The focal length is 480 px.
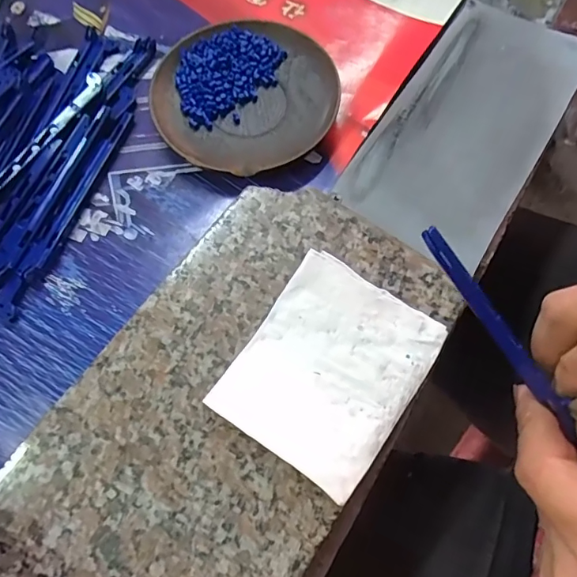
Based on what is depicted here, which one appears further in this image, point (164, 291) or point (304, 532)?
point (164, 291)

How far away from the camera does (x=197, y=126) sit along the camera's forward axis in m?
0.297

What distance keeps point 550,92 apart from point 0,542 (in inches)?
14.89

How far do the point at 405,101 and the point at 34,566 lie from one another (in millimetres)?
310

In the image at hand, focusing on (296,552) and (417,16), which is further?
(417,16)

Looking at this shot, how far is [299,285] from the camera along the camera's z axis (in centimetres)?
23.4

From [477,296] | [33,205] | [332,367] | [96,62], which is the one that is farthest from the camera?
[96,62]

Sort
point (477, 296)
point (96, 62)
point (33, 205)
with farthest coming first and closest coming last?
point (96, 62) > point (33, 205) > point (477, 296)

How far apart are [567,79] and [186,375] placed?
0.958 feet

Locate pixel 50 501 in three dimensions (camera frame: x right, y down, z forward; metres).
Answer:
(-0.103, 0.092, 0.208)

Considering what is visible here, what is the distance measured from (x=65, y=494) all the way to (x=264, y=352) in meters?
0.106

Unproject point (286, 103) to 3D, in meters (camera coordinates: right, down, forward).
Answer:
(-0.001, -0.118, 0.307)

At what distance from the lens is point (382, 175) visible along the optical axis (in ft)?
0.926

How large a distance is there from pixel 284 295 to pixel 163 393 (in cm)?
7.3

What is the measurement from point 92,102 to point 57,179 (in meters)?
0.054

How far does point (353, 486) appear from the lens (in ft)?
0.677

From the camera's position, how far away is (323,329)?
0.231m

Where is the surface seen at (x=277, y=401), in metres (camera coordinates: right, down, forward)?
(-0.005, 0.052, 0.218)

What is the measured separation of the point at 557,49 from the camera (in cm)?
31.5

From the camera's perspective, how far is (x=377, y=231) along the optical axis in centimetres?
25.4

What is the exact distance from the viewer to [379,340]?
23.1 cm

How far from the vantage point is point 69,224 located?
282 mm

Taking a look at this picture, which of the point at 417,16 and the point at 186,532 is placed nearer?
the point at 186,532
